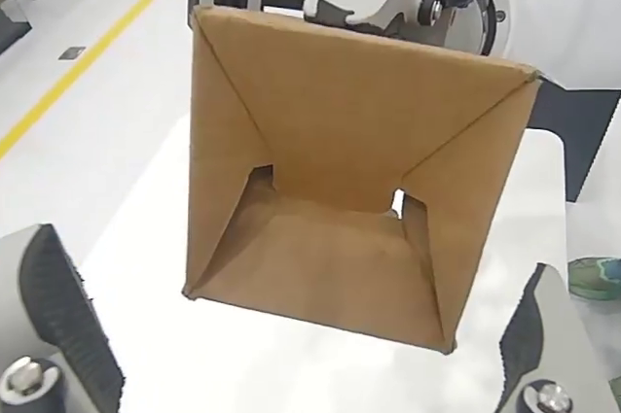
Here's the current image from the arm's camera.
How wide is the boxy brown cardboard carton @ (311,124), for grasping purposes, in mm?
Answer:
79
